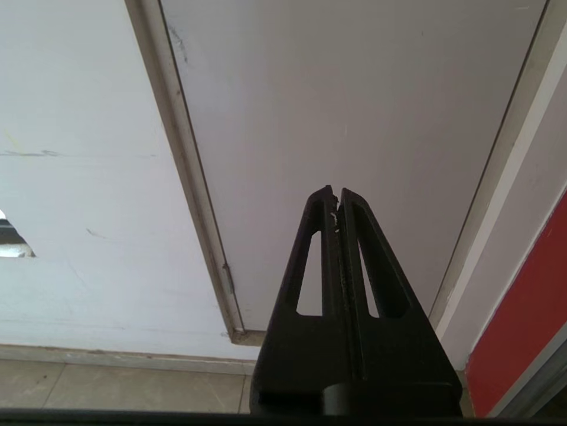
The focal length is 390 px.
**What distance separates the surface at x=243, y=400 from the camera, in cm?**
113.2 cm

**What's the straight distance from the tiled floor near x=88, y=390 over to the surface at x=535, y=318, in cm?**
123.5 cm

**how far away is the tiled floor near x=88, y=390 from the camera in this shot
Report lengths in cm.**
120.2 cm

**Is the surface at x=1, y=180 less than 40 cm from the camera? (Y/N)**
N

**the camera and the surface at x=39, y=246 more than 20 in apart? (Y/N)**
Y

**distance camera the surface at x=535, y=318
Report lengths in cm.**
67.2 cm

